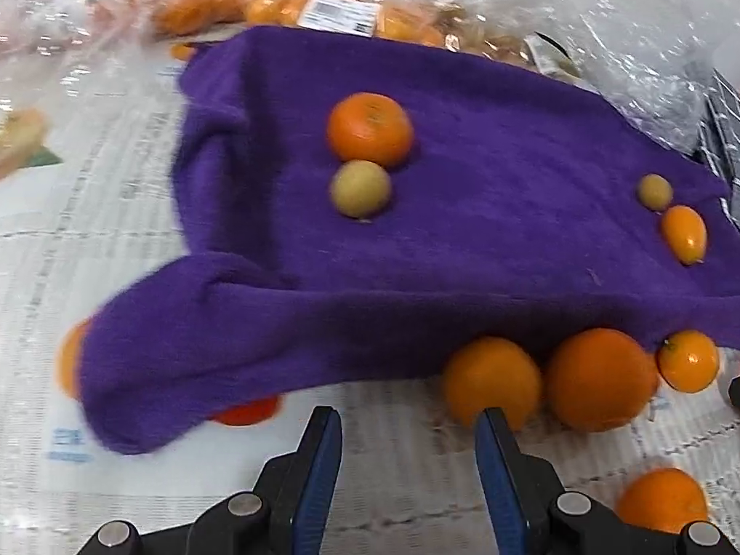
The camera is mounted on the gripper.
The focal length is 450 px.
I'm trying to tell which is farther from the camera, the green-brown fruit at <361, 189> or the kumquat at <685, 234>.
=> Of the two, the green-brown fruit at <361, 189> and the kumquat at <685, 234>, the farther is the kumquat.
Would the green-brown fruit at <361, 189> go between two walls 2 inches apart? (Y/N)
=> Y.
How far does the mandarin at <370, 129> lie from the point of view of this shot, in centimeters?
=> The z-distance from the camera to the mandarin at <370, 129> is 19.6 centimeters.
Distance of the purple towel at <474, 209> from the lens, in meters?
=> In camera coordinates, the purple towel at <474, 209> has a depth of 0.222 meters.
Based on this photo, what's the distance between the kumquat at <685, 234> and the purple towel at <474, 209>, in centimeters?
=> Straight-line distance, the kumquat at <685, 234> to the purple towel at <474, 209>: 14.7 centimeters.
